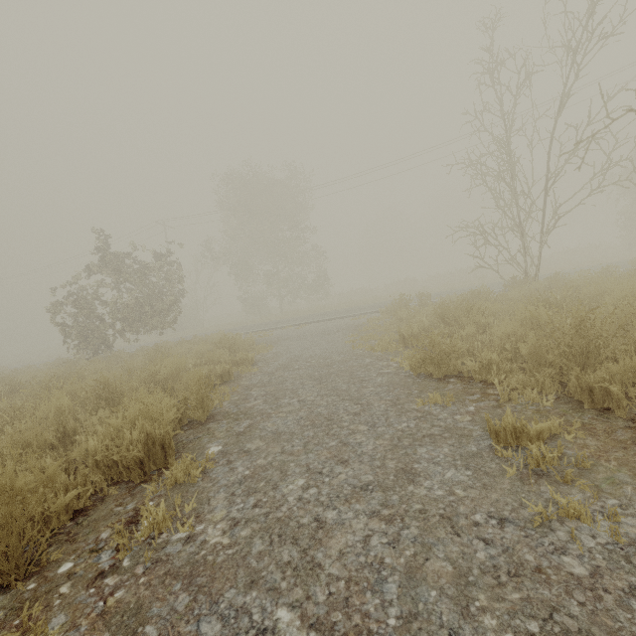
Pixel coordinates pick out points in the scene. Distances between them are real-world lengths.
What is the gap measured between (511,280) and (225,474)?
433 inches

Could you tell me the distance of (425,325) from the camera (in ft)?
23.7

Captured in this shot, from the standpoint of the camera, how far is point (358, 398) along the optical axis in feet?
13.3

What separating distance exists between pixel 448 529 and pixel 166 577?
1556 mm

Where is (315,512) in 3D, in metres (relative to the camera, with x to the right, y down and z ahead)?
(-0.02, 1.25, 2.04)

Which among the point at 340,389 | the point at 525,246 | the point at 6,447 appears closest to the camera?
the point at 6,447

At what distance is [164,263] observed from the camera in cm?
1653

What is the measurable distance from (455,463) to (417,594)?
1.07 meters

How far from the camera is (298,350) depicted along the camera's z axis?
918 cm

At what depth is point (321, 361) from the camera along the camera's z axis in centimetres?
695

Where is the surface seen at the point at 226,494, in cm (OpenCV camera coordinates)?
(-71, 135, 244)

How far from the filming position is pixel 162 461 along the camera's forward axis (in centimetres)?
312

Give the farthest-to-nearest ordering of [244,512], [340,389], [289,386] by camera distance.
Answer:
1. [289,386]
2. [340,389]
3. [244,512]

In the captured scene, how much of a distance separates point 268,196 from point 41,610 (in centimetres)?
3008

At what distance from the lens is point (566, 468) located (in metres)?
2.01

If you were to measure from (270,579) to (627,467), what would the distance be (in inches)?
85.6

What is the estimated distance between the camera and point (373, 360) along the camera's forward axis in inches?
240

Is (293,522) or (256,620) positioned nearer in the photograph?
(256,620)

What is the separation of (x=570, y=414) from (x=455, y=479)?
4.46ft

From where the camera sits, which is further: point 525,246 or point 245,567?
point 525,246

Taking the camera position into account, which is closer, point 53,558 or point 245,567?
point 245,567

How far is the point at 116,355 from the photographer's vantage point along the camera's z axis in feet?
39.4
